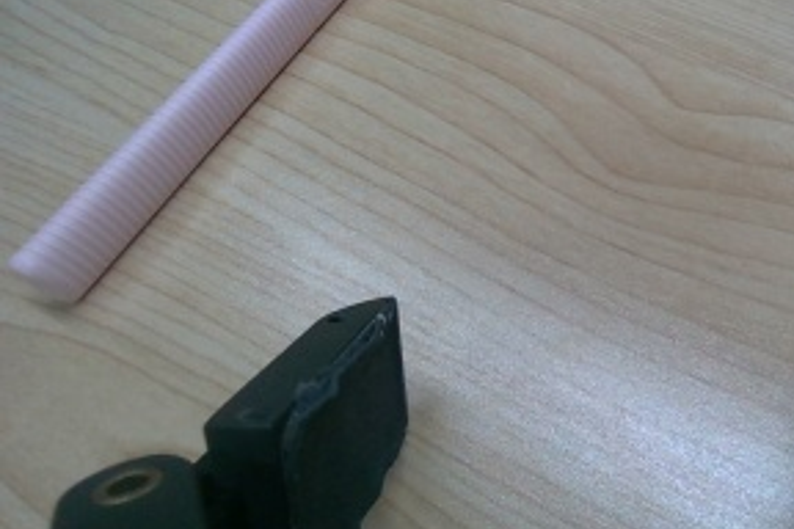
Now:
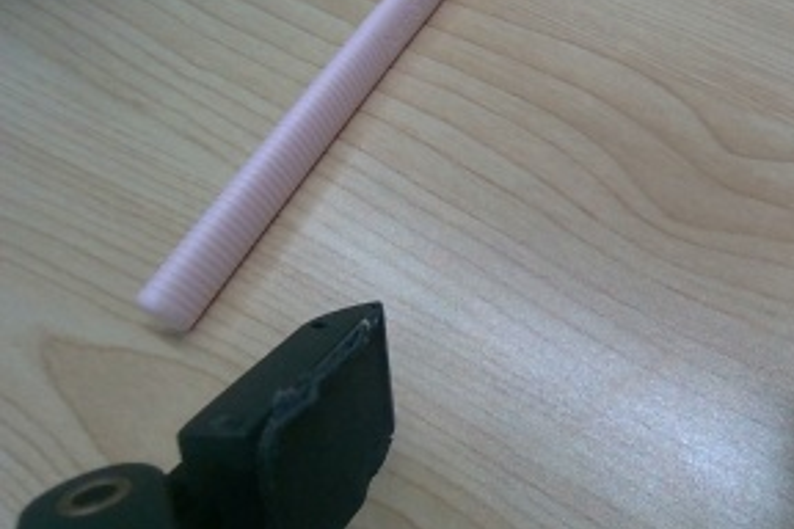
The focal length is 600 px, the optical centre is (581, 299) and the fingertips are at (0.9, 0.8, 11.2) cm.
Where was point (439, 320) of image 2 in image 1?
[360, 285]
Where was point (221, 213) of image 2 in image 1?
[117, 173]
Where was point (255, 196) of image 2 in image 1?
[159, 158]
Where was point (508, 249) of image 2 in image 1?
[439, 209]
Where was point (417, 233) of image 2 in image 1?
[341, 195]
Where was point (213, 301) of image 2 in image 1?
[107, 270]
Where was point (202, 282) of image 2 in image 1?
[95, 249]
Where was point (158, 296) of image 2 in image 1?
[36, 260]
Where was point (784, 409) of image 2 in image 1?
[738, 368]
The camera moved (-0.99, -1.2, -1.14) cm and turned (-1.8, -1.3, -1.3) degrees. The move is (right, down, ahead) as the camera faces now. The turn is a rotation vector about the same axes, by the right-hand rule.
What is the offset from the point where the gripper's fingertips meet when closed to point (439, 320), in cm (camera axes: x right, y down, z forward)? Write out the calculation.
In image 1: (360, 285)
Lens distortion: small
With the camera's turn undone = (360, 285) rotated by (1.8, 1.3, 1.3) degrees = (376, 261)
Parallax in x = 376 - 439 = -63 px
Pixels from centre = 376 - 581 = -205 px
Depth = (focal length * move right - pixels from centre * move ahead) / parallax = (600 * (-0.99) - (-205) * (-1.14)) / (-63) = (-594 - 233.7) / (-63) = -827.7 / (-63) = 13.1 cm
Right of the camera = (x - centre x) * depth / focal length = (439 - 581) * 13.1 / 600 = -3.1 cm
Down from the camera = (y - centre y) * depth / focal length = (320 - 299) * 13.1 / 600 = 0.5 cm
From the fingertips = (right, down, depth) - fingertips = (-3.1, 0.5, 13.1) - (0.9, 0.8, 11.2) = (-4.0, -0.3, 1.9) cm
If I closed now, would that point be between the fingertips? no
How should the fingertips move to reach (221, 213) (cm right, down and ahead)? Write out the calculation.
In image 1: (117, 173)
Lens distortion: small
With the camera's turn undone = (117, 173) rotated by (1.8, 1.3, 1.3) degrees = (138, 145)
Parallax in x = 138 - 221 = -83 px
Pixels from centre = 138 - 581 = -443 px
Depth = (focal length * move right - pixels from centre * move ahead) / parallax = (600 * (-0.99) - (-443) * (-1.14)) / (-83) = (-594 - 505.02) / (-83) = -1099.02 / (-83) = 13.2 cm
Right of the camera = (x - centre x) * depth / focal length = (221 - 581) * 13.2 / 600 = -7.9 cm
Down from the camera = (y - centre y) * depth / focal length = (213 - 299) * 13.2 / 600 = -1.9 cm
From the fingertips = (right, down, depth) - fingertips = (-7.9, -1.9, 13.2) - (0.9, 0.8, 11.2) = (-8.8, -2.7, 2.0) cm
If I closed now, would that point be between the fingertips? no
